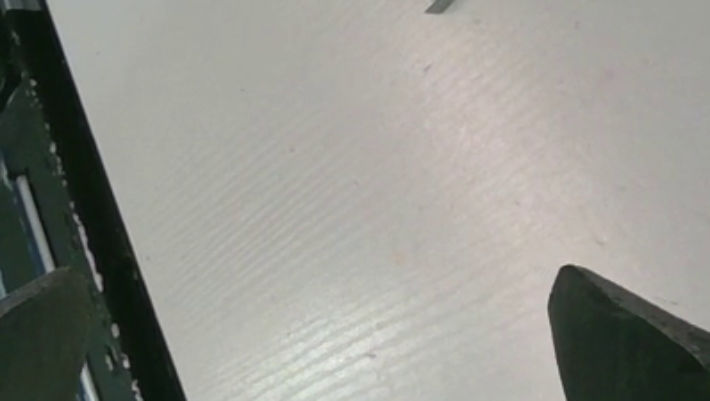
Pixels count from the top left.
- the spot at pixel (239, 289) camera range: 13.1 inches
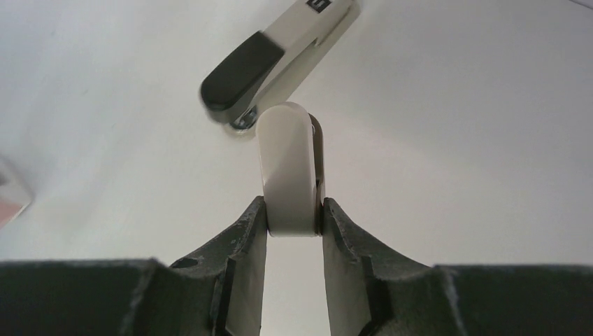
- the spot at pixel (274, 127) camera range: 4.9 inches
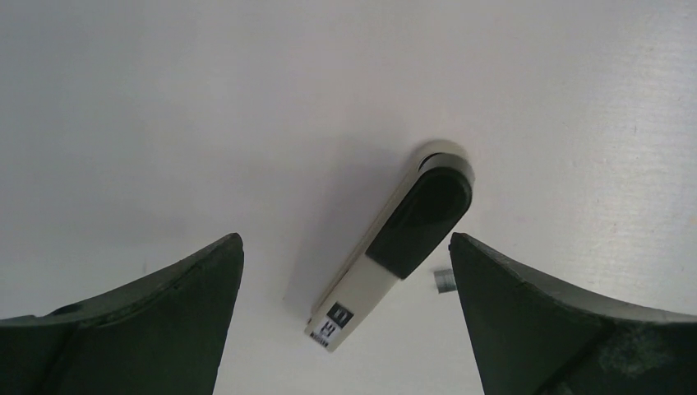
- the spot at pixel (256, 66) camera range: 9.1 inches
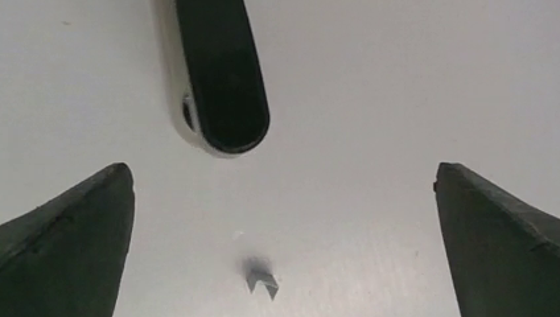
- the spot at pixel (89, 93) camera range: 10.3 inches
